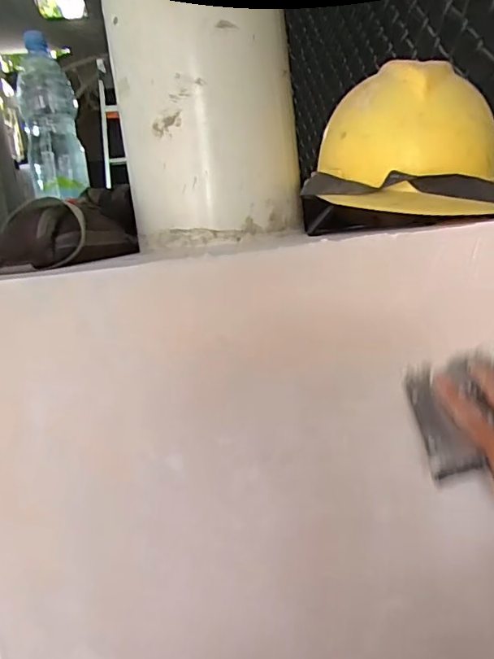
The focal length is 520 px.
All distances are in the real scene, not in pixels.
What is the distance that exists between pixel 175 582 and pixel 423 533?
0.238 m

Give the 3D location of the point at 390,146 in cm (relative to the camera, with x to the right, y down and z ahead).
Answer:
(13.9, -17.7, 50.3)

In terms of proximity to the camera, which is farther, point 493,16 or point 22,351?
point 493,16

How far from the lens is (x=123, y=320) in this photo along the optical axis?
424 millimetres

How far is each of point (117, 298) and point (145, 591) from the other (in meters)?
0.270

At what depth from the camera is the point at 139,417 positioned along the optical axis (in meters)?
0.442

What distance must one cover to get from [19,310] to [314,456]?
274 mm

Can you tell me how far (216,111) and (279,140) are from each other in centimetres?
8.1

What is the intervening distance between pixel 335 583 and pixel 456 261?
316mm

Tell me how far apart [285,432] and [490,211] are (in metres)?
0.279

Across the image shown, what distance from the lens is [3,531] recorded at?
421 millimetres

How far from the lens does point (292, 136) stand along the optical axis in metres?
0.618

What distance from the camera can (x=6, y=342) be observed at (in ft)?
1.328

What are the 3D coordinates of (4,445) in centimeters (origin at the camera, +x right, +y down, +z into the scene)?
(-19.5, 9.3, 41.8)

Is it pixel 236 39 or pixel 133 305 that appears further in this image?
pixel 236 39

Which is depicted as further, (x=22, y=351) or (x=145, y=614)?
(x=145, y=614)

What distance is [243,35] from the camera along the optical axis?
56.0 cm

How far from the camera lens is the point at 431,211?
48.6 centimetres

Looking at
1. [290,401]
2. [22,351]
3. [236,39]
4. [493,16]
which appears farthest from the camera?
[493,16]

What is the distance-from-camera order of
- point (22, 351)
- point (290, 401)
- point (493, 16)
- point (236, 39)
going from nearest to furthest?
point (22, 351)
point (290, 401)
point (236, 39)
point (493, 16)

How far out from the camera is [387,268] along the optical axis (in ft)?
1.484

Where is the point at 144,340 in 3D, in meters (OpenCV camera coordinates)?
(-0.085, 0.009, 0.431)

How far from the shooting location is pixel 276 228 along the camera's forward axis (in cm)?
60.8
